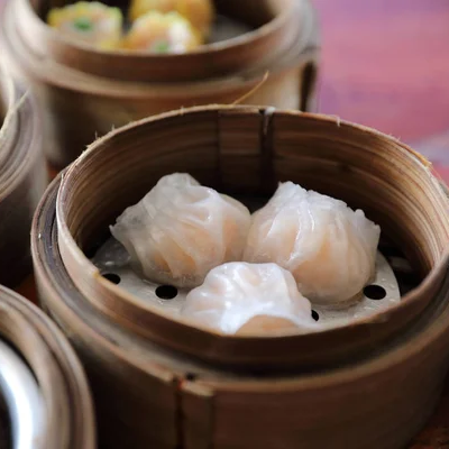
Prompt: The pleated dumpling wrapper at (x=182, y=231) width?
(A) 0.086 m (B) 0.045 m
Response: (B)

